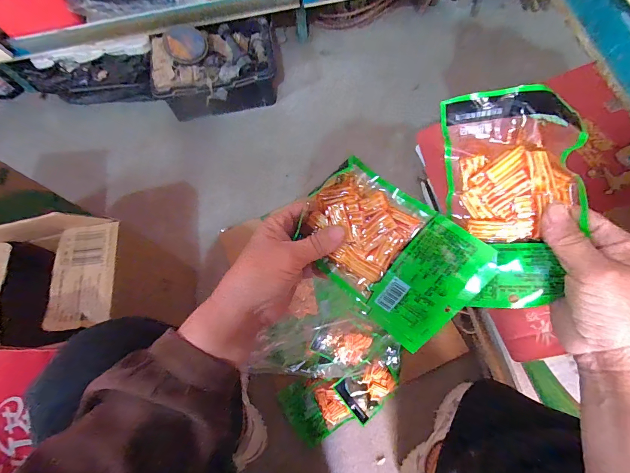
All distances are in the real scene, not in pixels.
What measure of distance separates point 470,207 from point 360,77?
0.895 meters

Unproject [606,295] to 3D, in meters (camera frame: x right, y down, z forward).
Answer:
(0.183, 0.037, 0.197)

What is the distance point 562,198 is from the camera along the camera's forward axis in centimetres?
23.3

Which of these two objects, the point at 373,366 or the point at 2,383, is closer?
the point at 2,383

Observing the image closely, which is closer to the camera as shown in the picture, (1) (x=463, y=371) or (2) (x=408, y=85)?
(1) (x=463, y=371)

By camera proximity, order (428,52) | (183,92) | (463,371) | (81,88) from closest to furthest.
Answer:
(463,371)
(183,92)
(81,88)
(428,52)

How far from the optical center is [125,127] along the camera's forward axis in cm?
103.6

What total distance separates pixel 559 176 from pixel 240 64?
90.6 centimetres

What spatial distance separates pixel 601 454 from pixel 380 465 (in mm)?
513

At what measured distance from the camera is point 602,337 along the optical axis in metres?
0.205

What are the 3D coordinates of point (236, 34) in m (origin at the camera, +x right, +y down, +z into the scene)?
(-0.238, -0.615, 0.955)

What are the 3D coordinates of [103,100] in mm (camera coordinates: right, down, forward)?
(-679, -438, 1012)

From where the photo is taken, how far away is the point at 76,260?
19.26 inches

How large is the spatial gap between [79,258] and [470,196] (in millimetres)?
552

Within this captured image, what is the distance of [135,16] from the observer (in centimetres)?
94.2

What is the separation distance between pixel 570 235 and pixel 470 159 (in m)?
0.088

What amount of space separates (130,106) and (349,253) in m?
1.064

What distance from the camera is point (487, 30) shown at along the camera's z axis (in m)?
0.952

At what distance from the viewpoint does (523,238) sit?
9.78 inches

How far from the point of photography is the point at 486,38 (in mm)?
940

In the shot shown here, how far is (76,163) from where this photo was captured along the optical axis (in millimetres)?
1218

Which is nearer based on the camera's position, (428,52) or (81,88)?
(81,88)

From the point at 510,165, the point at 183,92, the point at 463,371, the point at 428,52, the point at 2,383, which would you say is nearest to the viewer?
the point at 510,165
